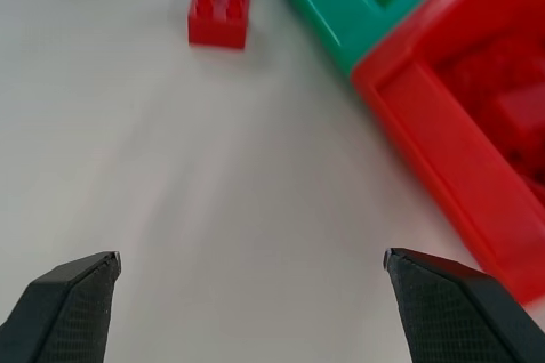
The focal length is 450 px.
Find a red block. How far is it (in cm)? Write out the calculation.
Location: (219, 11)
Opposite edges: (189, 10), (248, 16)
Span in the image = √((248 − 189)² + (16 − 10)²) = 59 px
Physical span ≈ 3.2 cm
Depth = focal length × physical span / span in the image = 450 × 3.2 / 59 = 24.4 cm
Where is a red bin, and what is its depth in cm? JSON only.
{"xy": [515, 126], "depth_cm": 18.3}
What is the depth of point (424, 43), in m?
0.186
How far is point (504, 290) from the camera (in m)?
0.072
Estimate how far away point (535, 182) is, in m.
0.185
